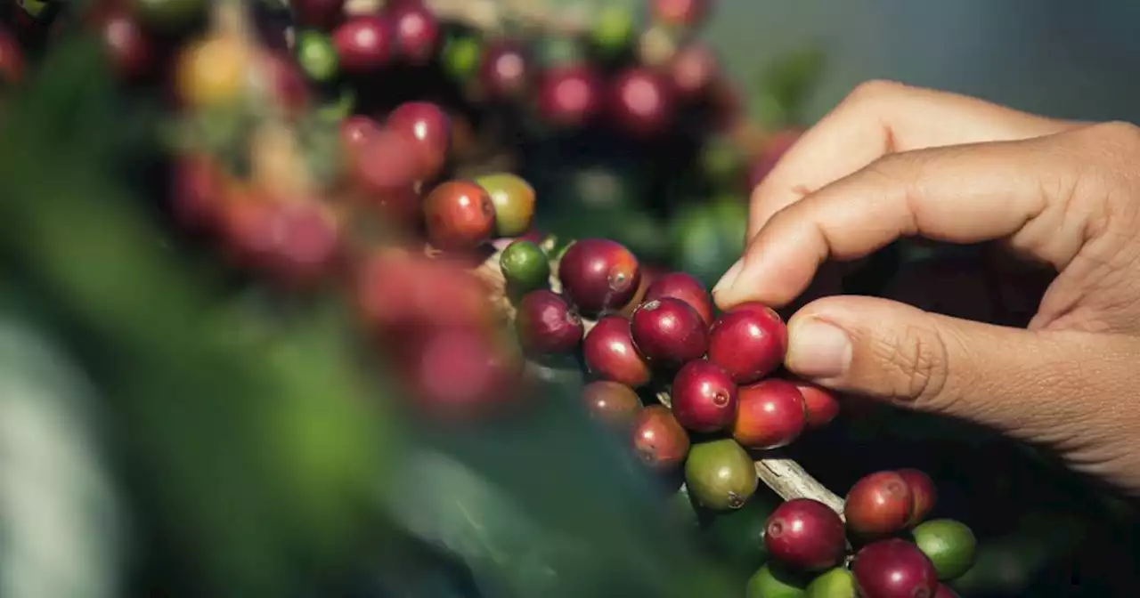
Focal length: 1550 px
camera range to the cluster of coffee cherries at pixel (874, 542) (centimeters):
29
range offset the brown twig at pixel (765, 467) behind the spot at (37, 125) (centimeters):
13
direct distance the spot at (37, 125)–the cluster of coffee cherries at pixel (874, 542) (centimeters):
18
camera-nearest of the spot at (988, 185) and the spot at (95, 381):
spot at (95, 381)
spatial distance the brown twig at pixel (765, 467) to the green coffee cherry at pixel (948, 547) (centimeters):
4
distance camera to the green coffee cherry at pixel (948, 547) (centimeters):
29
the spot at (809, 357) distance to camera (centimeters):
30
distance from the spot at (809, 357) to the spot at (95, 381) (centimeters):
17
